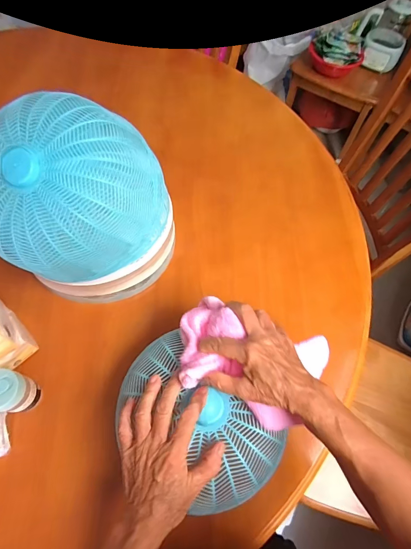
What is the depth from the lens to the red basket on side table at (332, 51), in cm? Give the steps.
Edges: (309, 54), (364, 54)
Physical size parallel to the image plane: about 22.7 cm
Apparent size = 364 - 309 = 55 px
Focal length: about 320 px
Depth = focal length * physical size / apparent size = 320 * 22.7 / 55 = 132.1 cm
